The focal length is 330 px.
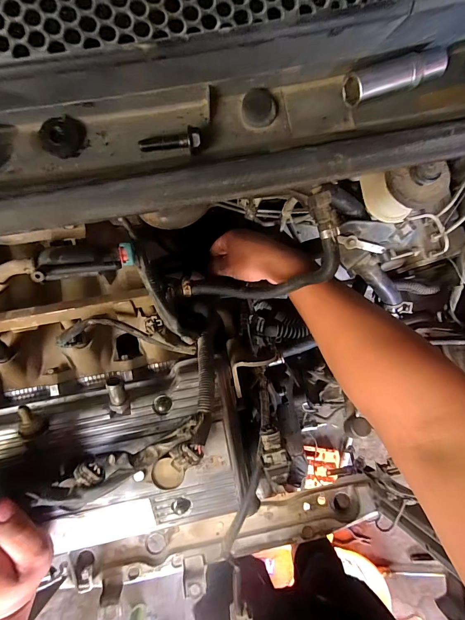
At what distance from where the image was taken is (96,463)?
0.287 metres

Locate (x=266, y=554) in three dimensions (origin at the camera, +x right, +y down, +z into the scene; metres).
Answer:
(0.138, 0.983, 1.316)

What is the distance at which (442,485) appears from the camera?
0.253m

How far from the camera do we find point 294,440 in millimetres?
479

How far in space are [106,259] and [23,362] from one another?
7.64 inches

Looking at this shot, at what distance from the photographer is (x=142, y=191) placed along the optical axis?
0.476 ft

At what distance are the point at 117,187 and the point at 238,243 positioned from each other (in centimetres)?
30.9

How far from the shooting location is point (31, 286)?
0.414 m

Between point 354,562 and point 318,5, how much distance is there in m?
1.628

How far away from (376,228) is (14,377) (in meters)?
0.446

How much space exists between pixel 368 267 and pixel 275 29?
11.81 inches

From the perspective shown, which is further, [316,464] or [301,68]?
[316,464]

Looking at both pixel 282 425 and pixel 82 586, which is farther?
pixel 82 586

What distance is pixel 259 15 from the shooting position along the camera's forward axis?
0.124 meters

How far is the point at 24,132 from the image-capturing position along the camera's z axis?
0.534 ft

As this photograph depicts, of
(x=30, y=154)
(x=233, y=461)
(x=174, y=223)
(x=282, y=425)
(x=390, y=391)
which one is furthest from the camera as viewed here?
(x=282, y=425)

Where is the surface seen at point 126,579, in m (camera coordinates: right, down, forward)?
(-0.238, 0.607, 0.738)

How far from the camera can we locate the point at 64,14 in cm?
11.7

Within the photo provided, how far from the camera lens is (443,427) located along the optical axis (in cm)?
26.5

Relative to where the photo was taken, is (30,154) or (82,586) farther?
(82,586)

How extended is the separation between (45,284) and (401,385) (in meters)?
0.421

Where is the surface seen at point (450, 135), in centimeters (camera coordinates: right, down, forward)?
(10.4, -8.3, 15.6)

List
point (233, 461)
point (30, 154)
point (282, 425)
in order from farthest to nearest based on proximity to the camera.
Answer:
point (282, 425) → point (233, 461) → point (30, 154)
